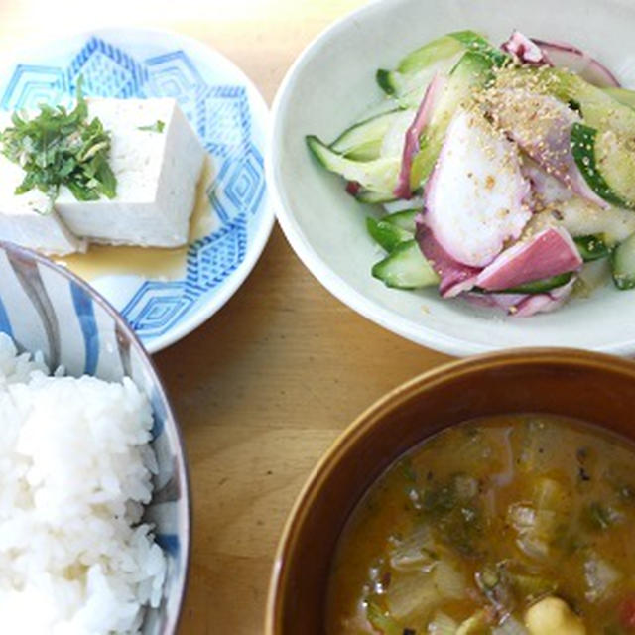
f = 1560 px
width of the white tofu block located at (141, 177) in scene: 0.058 metres
the white tofu block located at (141, 177) depth (from camera): 0.596 metres
